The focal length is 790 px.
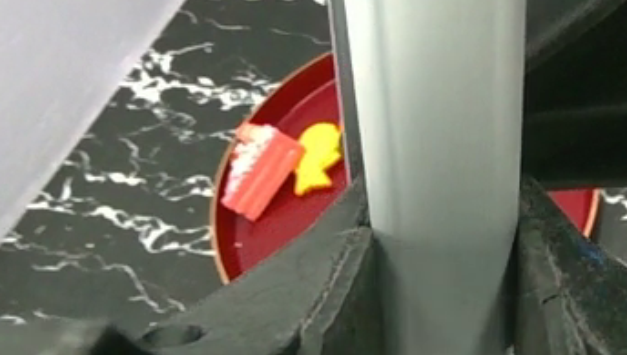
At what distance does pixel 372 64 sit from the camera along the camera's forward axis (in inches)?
3.47

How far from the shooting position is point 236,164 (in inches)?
25.52

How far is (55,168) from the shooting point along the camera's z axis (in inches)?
29.92

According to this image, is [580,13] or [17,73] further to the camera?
[17,73]

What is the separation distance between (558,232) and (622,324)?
0.104ft

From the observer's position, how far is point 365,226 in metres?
0.11

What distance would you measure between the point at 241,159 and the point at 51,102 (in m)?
0.21

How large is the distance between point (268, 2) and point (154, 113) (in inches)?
6.18

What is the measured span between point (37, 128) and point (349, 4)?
2.324 ft

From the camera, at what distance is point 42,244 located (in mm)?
714

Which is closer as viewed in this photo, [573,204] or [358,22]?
[358,22]

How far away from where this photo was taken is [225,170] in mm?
656

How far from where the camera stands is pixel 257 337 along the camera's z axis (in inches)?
3.05

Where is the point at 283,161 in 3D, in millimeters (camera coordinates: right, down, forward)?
(-21, -14, 649)

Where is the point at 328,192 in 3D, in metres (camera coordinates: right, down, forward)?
(0.015, 0.011, 0.653)

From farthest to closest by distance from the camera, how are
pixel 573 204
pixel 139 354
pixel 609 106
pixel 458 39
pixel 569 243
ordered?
pixel 573 204, pixel 609 106, pixel 569 243, pixel 458 39, pixel 139 354

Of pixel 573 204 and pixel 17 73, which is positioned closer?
pixel 573 204

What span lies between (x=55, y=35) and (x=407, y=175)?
0.69 metres

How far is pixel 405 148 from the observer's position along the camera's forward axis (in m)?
0.09

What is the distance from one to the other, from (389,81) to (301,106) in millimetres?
623

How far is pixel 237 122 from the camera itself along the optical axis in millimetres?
726

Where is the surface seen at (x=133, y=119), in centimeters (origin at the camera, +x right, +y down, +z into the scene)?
(-16.0, -5.6, 76.4)

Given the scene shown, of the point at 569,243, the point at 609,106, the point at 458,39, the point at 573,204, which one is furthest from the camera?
the point at 573,204
